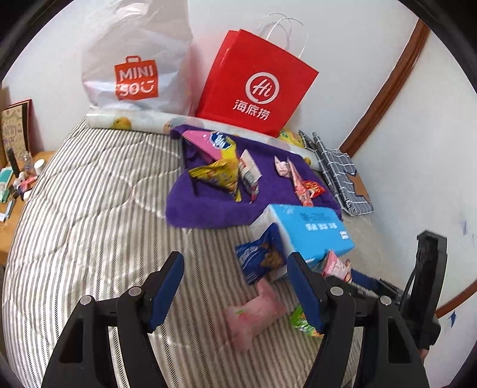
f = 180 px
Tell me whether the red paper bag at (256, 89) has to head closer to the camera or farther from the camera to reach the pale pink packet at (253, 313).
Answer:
Closer
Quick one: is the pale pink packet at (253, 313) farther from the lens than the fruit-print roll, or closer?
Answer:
Closer
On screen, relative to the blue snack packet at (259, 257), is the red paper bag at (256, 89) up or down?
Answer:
Up
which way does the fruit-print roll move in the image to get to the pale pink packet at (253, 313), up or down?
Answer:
Down
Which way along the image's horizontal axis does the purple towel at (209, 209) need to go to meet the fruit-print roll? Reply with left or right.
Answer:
Left
